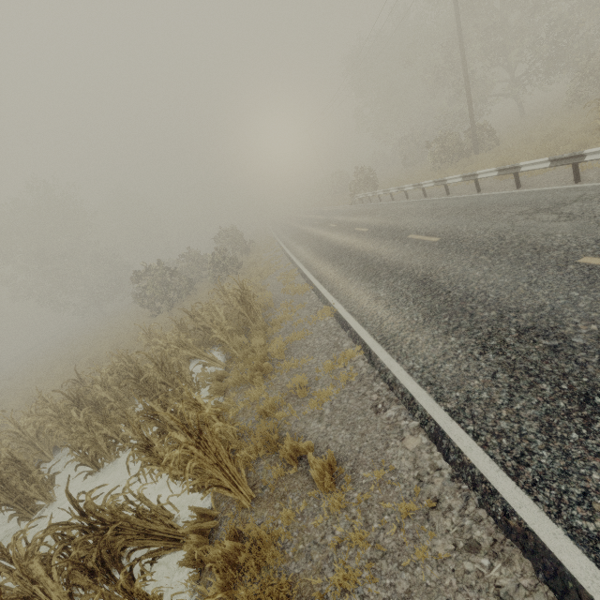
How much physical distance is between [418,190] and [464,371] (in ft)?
58.9

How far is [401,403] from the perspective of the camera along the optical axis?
439 centimetres

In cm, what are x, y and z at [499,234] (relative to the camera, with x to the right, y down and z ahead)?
(488, -159, 734)

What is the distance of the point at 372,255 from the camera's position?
10.6 meters

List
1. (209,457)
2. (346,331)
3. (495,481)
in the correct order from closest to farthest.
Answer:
(495,481), (209,457), (346,331)

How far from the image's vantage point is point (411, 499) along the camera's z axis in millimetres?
3227

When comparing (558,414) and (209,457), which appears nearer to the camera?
(558,414)

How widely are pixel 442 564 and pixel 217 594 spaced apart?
200cm

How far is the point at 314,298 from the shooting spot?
33.3 ft

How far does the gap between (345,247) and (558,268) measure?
8999 mm

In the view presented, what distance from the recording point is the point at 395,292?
7297mm

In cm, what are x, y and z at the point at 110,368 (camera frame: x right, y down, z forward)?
(-565, 205, 893)

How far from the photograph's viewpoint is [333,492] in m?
3.45

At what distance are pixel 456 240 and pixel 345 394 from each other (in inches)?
224

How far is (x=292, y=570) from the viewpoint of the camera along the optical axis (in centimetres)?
314

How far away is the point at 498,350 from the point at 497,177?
12025mm

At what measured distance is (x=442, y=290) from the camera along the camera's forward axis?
20.6 feet

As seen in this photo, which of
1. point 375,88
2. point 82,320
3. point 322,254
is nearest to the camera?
point 322,254

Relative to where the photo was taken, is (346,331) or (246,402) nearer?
(246,402)

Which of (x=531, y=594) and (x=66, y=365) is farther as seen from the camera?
(x=66, y=365)

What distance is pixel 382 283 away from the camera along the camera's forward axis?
26.5ft
